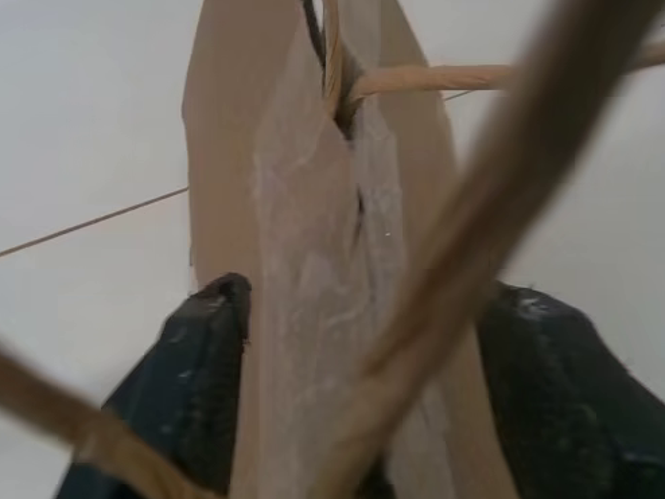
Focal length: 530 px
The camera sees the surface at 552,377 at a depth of 7cm.
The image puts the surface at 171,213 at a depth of 24cm.
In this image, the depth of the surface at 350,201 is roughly 11cm.
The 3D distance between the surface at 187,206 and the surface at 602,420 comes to 21cm.
